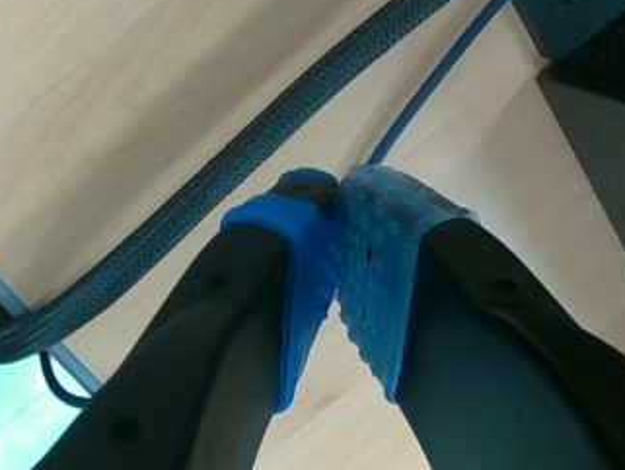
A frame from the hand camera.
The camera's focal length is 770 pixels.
Operator: Estimate how far the spot at pixel [248, 246] lies from the spot at pixel [94, 353] in the physical scene.
Robot: Around 0.244 metres.
Operator: Tell me how far into the scene the spot at pixel [509, 145] sits, measured from the camera.
Robot: Somewhere near 0.350 metres.
Operator: I'd like the distance from the camera to the spot at pixel [476, 186].
Robot: Close to 0.353 metres.
Operator: Please give distance of the spot at pixel [511, 355] from the spot at pixel [187, 6].
Robot: It's about 0.239 metres.
